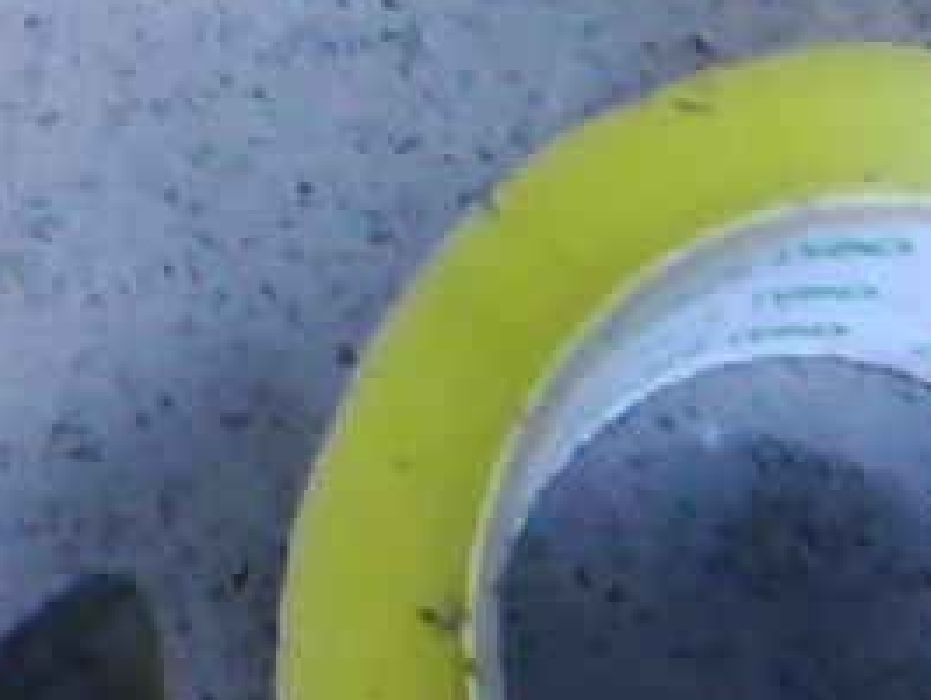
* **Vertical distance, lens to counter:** 8 inches
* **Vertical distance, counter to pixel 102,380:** 0 inches
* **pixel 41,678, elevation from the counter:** 4 inches
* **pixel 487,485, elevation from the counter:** 2 inches
